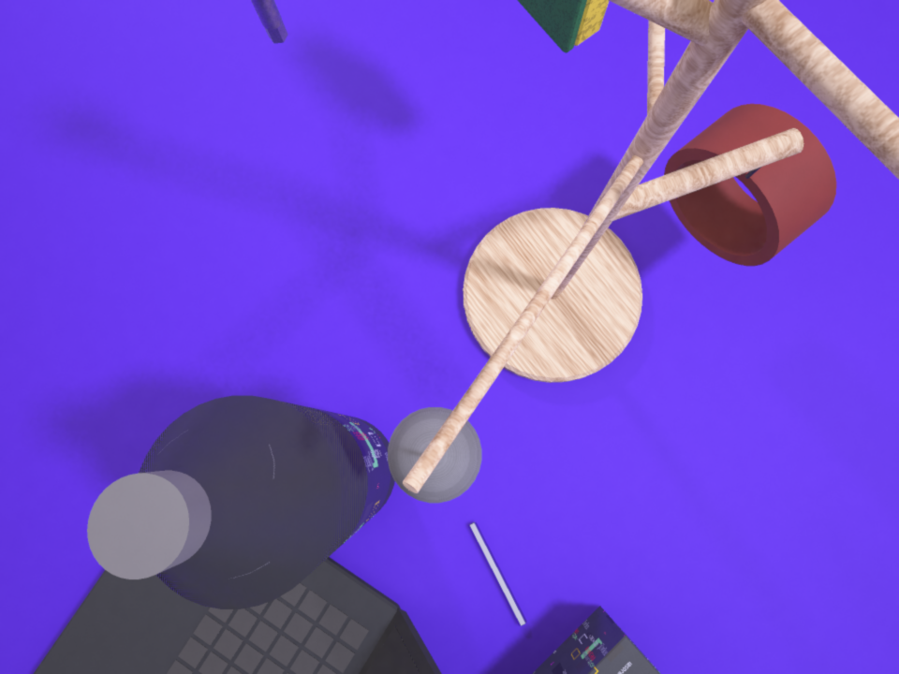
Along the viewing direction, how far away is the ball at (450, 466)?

About 233 millimetres

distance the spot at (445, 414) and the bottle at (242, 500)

About 84 millimetres

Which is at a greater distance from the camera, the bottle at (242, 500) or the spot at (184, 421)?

The spot at (184, 421)

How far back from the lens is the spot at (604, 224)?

About 318 millimetres

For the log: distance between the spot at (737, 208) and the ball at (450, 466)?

About 322 millimetres

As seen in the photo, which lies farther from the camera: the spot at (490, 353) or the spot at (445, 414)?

The spot at (490, 353)

